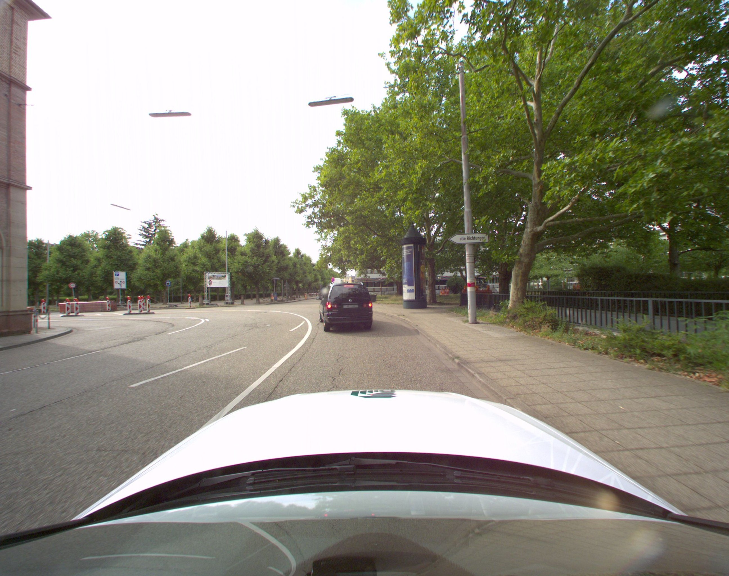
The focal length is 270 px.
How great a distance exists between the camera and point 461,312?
12.7 m

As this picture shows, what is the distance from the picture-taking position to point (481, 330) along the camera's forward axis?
8.09m

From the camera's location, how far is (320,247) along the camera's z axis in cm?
3797

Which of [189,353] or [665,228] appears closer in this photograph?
[189,353]

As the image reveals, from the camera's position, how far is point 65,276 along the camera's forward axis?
121ft

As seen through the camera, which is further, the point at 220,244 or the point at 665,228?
the point at 220,244

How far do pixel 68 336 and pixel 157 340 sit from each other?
5591 millimetres

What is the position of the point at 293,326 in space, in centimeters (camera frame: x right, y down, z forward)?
(-315, 164, 1127)

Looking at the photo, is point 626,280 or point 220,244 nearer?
point 626,280

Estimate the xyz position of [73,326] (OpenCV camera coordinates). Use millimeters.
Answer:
(-17076, 2279, 15717)

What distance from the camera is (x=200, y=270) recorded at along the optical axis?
34855 millimetres

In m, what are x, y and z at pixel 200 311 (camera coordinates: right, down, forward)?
(-15.58, 2.25, 25.07)

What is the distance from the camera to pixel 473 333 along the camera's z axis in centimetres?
773

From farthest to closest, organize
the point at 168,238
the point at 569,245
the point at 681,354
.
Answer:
the point at 168,238
the point at 569,245
the point at 681,354

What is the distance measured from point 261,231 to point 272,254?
3165 mm

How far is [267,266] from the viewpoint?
35653mm

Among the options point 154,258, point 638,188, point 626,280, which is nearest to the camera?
point 638,188

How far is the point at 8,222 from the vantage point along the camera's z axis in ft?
35.0

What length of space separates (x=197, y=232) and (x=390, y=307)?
1233 inches

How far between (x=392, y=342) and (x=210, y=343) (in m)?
5.33

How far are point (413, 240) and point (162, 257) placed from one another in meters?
37.9

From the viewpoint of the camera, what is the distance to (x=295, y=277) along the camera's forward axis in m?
48.9

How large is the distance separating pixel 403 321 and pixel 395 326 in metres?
1.18
